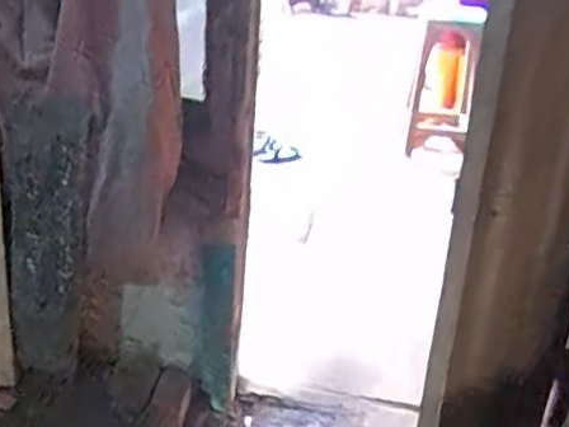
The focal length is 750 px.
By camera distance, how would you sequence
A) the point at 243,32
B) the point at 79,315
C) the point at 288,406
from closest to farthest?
1. the point at 243,32
2. the point at 79,315
3. the point at 288,406

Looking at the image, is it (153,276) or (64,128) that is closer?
(64,128)

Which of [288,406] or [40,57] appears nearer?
[40,57]

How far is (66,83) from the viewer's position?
1515 mm

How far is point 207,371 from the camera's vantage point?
193.5 cm

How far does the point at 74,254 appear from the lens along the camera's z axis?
1.689 meters

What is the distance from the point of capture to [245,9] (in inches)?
55.86

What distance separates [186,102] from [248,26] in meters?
0.247

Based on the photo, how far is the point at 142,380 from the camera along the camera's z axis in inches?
72.53

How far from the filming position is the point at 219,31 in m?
1.482

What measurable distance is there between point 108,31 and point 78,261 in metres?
0.548

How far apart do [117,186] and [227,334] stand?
0.484 metres

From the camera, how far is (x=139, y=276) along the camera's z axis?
74.34 inches

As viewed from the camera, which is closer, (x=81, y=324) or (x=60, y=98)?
(x=60, y=98)

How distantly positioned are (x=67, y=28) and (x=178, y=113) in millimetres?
278

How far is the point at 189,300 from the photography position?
1.870 meters

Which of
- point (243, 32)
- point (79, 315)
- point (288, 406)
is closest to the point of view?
point (243, 32)

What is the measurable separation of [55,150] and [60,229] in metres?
0.192

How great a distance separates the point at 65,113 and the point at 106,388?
705 millimetres

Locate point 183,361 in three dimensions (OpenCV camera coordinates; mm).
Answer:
(-263, 385, 1938)

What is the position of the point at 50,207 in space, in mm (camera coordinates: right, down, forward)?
(-524, -13, 1651)

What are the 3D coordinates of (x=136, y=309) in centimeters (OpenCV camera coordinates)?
(-38.3, 24.8, 192.1)

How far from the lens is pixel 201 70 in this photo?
1.547 m
